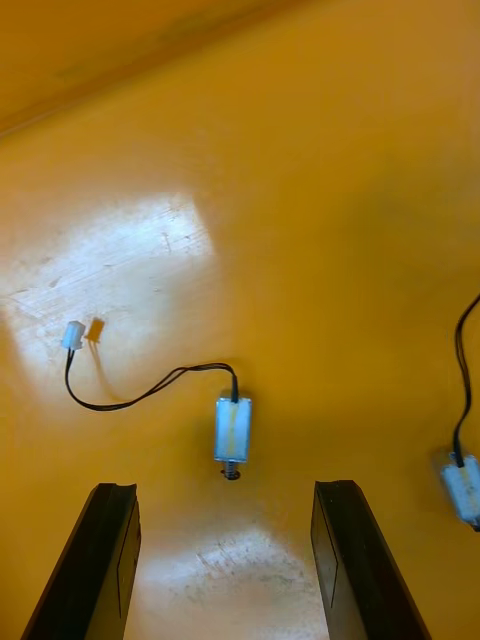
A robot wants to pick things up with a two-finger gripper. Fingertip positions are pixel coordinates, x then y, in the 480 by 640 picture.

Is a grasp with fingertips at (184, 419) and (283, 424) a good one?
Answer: Yes

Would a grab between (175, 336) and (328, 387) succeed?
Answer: No

